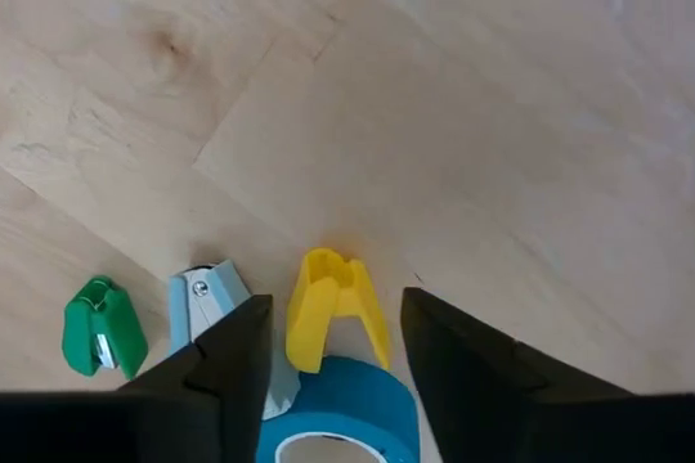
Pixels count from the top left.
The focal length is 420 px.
* **distance, fingertips to the blue roll @ (353,405):** 4.9 centimeters
